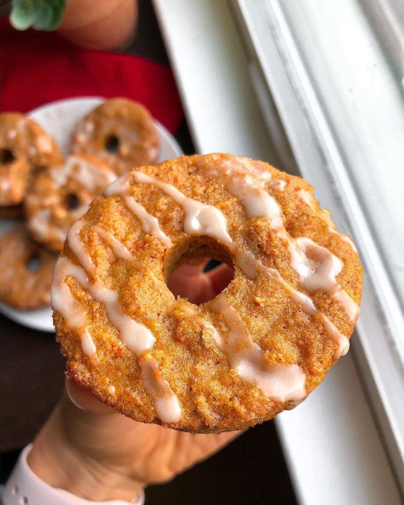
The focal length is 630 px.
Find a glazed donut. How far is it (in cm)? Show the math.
Position in the image: (216, 333)
Edge pixels: (54, 315), (360, 272)
Size in the image = √((360 - 54)² + (315 - 272)²) = 309 px
Physical size ≈ 8.3 cm
Distance = focal length · physical size / size in the image = 630 · 8.3 / 309 = 16.9 cm
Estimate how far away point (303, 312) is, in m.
0.17
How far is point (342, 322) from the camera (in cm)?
16.6
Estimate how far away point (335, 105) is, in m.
0.24
